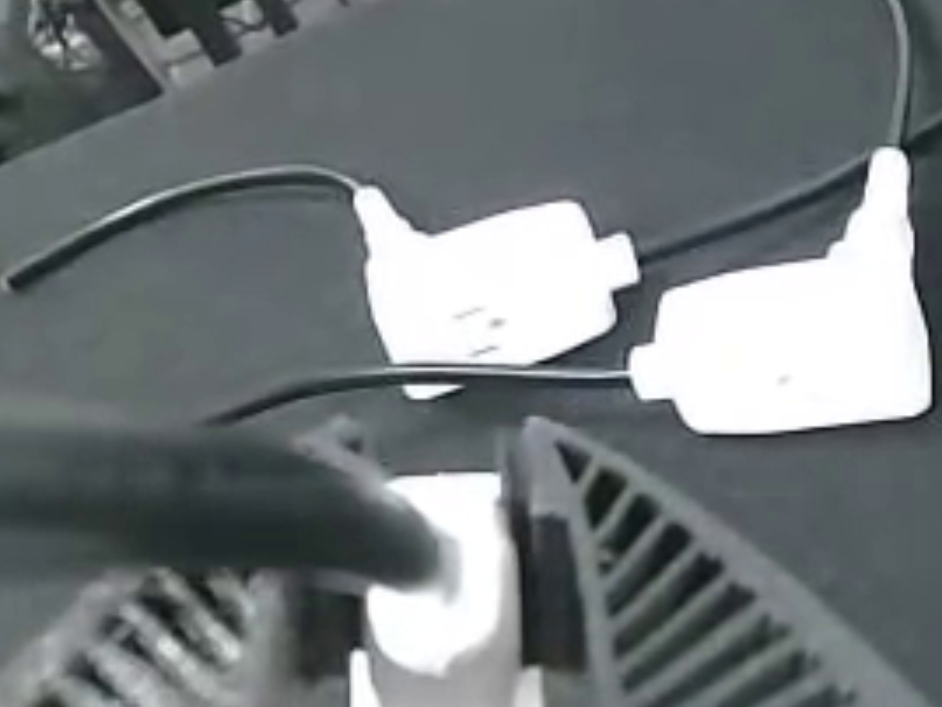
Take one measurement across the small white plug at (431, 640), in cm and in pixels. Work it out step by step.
Actual span ~ 1.2 cm
Opposite edges: (365, 640), (520, 640)
Apparent span = 520 - 365 = 155 px
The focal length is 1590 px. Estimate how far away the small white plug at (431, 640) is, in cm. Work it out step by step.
Distance = focal length * actual span / apparent span = 1590 * 1.2 / 155 = 12.3 cm
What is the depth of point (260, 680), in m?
0.100
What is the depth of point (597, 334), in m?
0.341
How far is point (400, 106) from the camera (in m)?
0.417
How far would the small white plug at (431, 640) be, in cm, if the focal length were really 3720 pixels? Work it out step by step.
Distance = focal length * actual span / apparent span = 3720 * 1.2 / 155 = 28.8 cm
